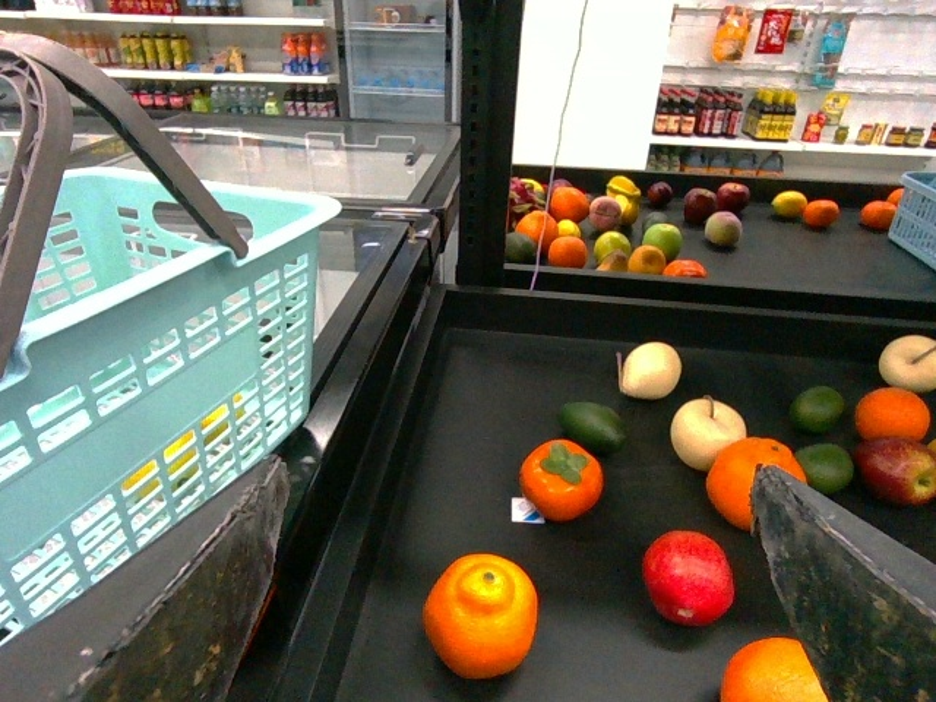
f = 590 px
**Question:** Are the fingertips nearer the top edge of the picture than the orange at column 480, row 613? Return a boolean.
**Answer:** true

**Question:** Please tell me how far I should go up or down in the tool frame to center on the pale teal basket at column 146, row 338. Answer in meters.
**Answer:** down: 0.069 meters

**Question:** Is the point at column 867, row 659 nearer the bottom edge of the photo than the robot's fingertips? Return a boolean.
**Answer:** true

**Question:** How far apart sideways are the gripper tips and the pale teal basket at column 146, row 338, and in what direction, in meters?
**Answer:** left: 0.170 meters

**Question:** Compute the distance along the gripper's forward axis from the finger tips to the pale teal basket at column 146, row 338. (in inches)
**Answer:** approximately 7.1 inches

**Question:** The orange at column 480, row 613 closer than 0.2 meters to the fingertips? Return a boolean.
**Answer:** false

